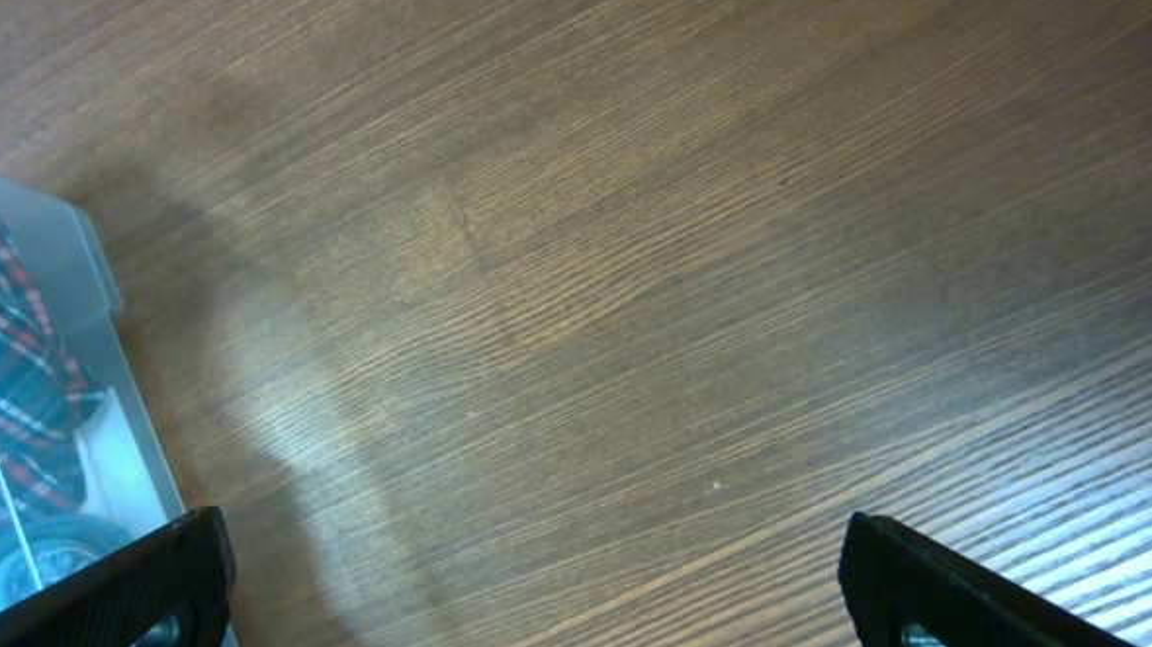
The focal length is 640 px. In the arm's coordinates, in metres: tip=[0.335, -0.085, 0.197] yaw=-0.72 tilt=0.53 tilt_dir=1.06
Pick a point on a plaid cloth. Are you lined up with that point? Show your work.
Plaid cloth: pixel (38, 395)
Going straight down, the gripper lands at: (607, 420)
Gap right in the picture ~ -0.249 m
Gap up in the picture ~ 0.011 m
Picture right, in the arm's axes = (cos(yaw), sin(yaw)) = (cos(-0.72), sin(-0.72)) = (0.752, -0.659)
Picture up, in the arm's axes = (-sin(yaw), cos(yaw)) = (0.659, 0.752)
Move = gap right * picture right + gap up * picture up = -0.249 * (0.752, -0.659) + 0.011 * (0.659, 0.752) = (-0.180, 0.172) m
Goal = tip + move = (0.335, -0.085) + (-0.180, 0.172) = (0.155, 0.087) m
Distance to move = sqrt((-0.180)**2 + 0.172**2) = 0.249 m
Lined up (within 0.02 m)? 0.249 >= 0.02, so no
